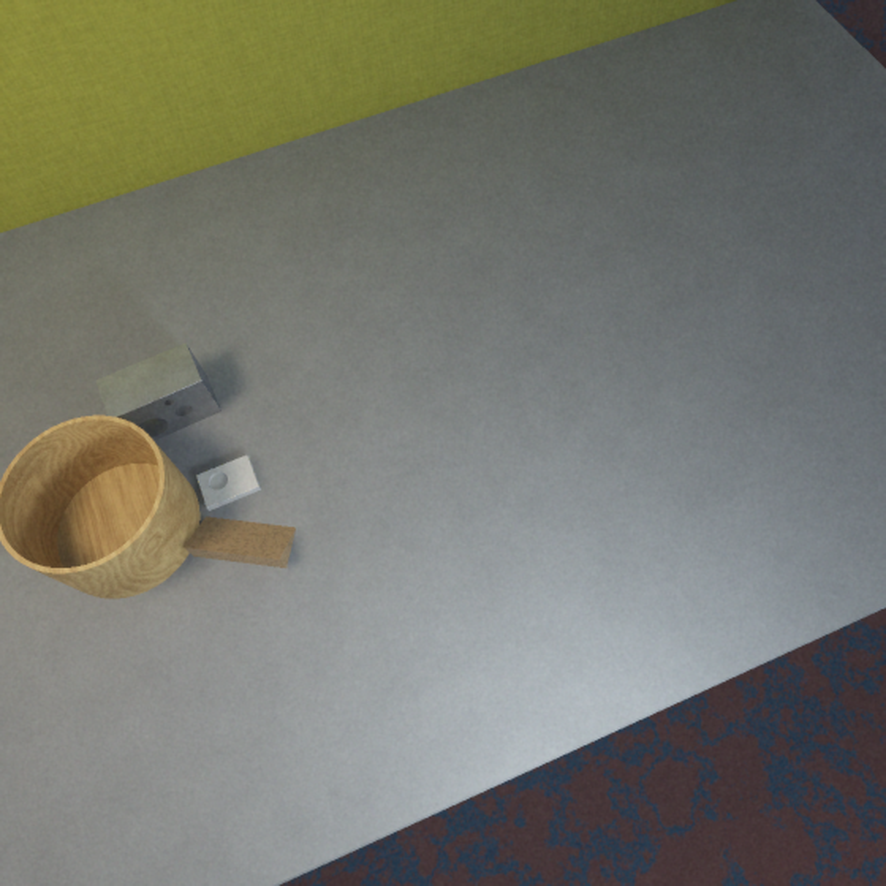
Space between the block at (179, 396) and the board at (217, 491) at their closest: 2.9 inches
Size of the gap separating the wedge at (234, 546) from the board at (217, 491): 0.3 inches
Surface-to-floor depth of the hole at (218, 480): 0.2 inches
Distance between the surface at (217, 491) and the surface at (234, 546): 3.2 inches
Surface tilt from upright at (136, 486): 90 degrees
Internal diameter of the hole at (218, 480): 0.9 inches
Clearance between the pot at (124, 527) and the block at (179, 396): 0.6 inches
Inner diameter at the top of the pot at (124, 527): 6.3 inches
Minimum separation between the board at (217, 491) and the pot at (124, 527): 0.3 inches
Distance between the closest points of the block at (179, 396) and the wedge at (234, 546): 4.8 inches
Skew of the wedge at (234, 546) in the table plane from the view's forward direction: 78 degrees
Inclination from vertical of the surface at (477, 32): 0 degrees
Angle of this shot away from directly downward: 26 degrees
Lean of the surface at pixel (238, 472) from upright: 90 degrees
